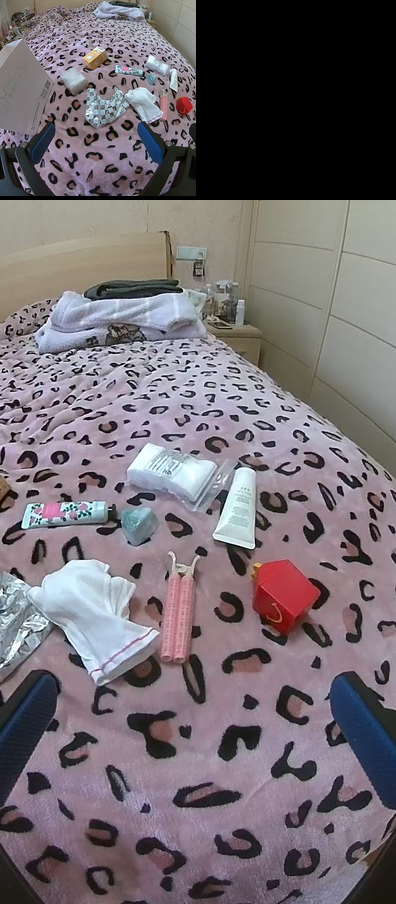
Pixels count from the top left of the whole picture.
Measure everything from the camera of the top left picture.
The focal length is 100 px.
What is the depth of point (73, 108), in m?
0.290
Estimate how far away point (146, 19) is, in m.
1.149
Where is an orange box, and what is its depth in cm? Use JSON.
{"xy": [95, 57], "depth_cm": 33.4}
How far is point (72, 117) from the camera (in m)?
0.279
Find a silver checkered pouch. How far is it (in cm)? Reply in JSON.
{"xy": [104, 106], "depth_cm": 25.3}
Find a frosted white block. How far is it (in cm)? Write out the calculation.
Position in the image: (74, 80)
Edge pixels: (66, 87), (82, 74)
Size in pixels = sqrt((82 - 66)^2 + (87 - 74)^2) = 21 px
Real size ≈ 6.3 cm
Distance from the camera = focal length * real size / size in pixels = 100 * 6.3 / 21 = 30.0 cm
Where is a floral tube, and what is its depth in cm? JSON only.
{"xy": [128, 70], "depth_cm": 33.8}
